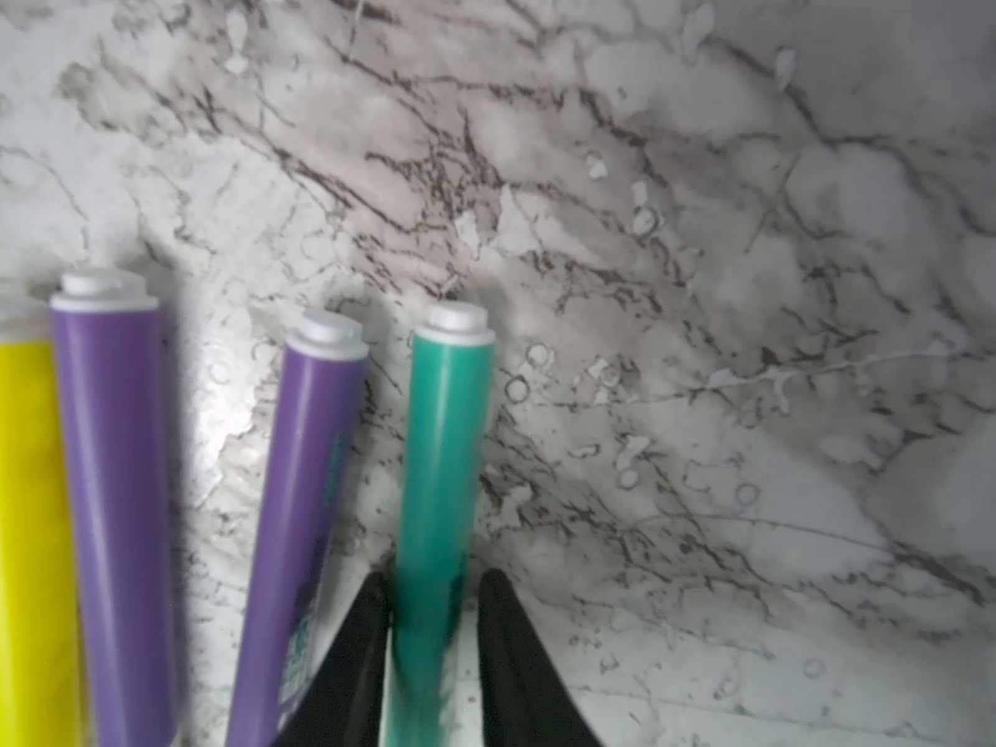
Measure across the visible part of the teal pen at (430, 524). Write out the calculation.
Actual size ≈ 1.4 cm
Edges: (400, 522), (472, 528)
Size in pixels = √((472 − 400)² + (528 − 522)²) = 72 px
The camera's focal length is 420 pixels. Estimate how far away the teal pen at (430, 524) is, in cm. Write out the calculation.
Depth = focal length × actual size ÷ size in pixels = 420 × 1.4 ÷ 72 = 8.2 cm
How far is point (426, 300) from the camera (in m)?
0.085
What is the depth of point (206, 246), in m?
0.081
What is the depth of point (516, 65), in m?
0.077
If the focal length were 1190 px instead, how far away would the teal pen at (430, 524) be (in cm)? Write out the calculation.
Depth = focal length × actual size ÷ size in pixels = 1190 × 1.4 ÷ 72 = 23.1 cm
